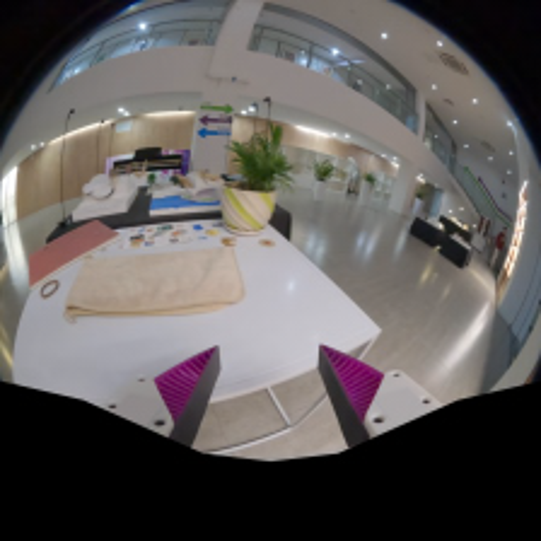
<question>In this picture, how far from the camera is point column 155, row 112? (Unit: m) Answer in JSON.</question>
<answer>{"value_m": 3.41}</answer>
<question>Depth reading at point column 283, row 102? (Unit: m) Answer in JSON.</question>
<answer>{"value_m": 3.07}</answer>
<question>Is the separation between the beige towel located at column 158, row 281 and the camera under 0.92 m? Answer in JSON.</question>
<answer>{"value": true}</answer>
